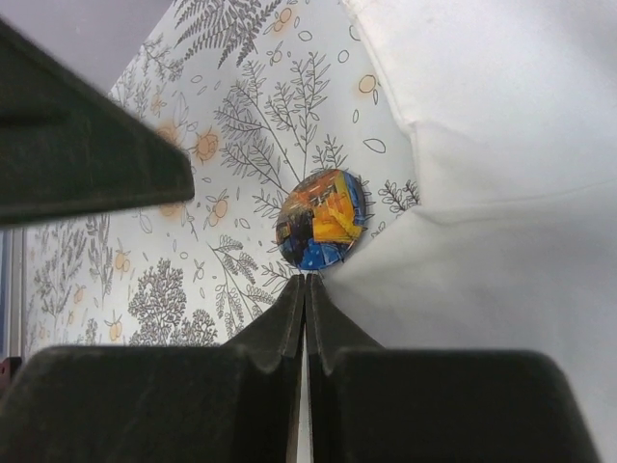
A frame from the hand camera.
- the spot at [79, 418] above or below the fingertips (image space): Below.
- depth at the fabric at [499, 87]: 13 centimetres.
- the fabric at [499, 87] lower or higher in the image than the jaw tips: Higher.
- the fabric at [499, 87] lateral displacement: 7 centimetres right.
